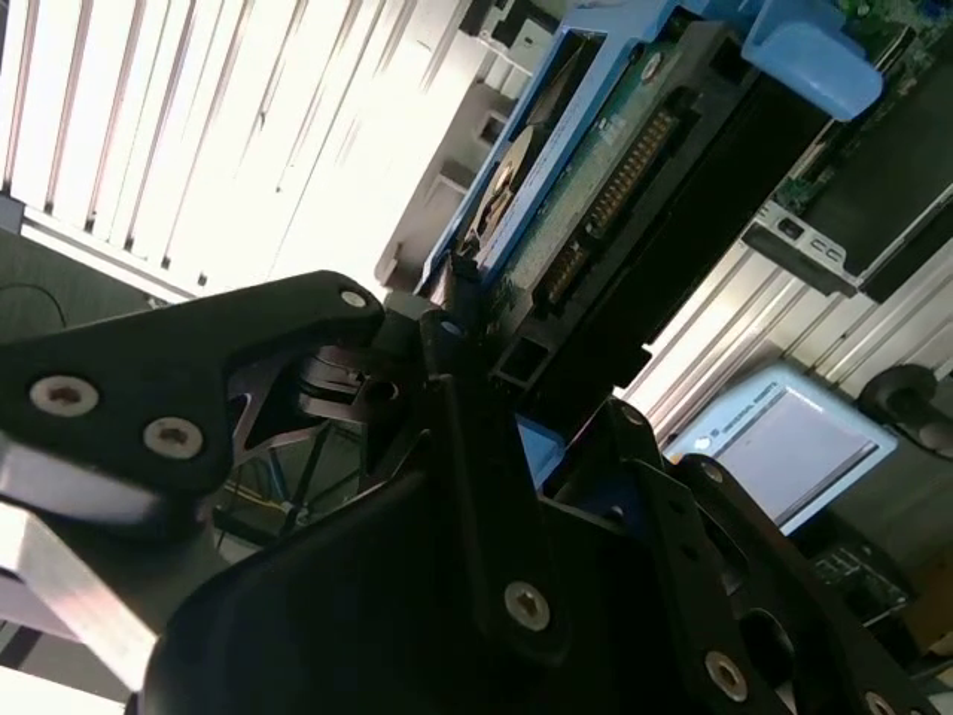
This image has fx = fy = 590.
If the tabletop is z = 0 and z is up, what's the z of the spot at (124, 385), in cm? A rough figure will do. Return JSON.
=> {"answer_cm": 51}
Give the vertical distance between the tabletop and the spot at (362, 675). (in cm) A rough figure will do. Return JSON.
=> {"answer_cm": 54}
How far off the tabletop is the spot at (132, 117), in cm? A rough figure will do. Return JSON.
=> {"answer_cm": 0}
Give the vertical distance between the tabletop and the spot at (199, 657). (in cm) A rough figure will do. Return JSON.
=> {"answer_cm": 54}
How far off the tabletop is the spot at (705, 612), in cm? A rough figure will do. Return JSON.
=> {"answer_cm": 52}
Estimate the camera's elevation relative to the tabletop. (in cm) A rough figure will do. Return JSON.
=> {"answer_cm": 57}
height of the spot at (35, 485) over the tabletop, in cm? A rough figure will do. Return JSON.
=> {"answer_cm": 53}
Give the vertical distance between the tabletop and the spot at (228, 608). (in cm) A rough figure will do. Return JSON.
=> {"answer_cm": 54}
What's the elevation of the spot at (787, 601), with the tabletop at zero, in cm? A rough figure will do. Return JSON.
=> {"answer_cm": 51}
